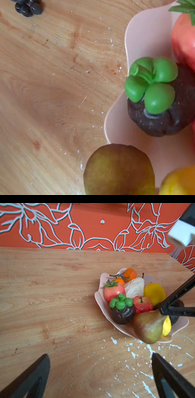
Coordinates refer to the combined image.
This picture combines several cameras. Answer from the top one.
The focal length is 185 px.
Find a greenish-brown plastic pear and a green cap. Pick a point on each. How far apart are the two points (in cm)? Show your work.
Greenish-brown plastic pear: pixel (118, 172), depth ≈ 11.3 cm
Green cap: pixel (160, 101), depth ≈ 13.0 cm
Difference across the image ≈ 5.0 cm
Depth difference = 13.0 - 11.3 = 1.7 cm
Total distance = √(difference across the image² + depth difference²) = √(5.0² + 1.7²) = 5.3 cm
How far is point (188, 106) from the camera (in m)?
0.138
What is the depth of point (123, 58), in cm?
25.1
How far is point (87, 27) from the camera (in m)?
0.284
